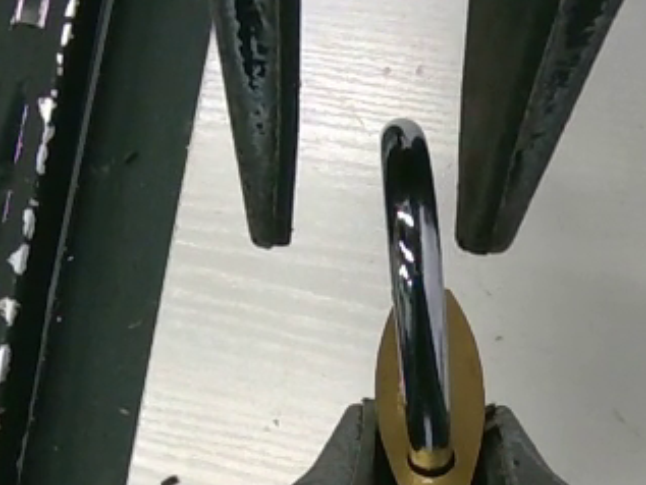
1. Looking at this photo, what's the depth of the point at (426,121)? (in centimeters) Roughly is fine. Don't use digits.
twenty-five centimetres
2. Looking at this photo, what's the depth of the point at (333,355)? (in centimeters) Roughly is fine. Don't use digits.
twenty-five centimetres
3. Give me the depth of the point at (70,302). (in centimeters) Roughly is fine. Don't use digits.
twenty-eight centimetres
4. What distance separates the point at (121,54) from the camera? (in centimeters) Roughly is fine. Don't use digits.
twenty-nine centimetres
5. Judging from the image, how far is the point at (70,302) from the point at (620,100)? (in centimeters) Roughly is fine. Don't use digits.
nineteen centimetres
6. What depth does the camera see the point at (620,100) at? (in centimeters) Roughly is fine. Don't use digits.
twenty-four centimetres
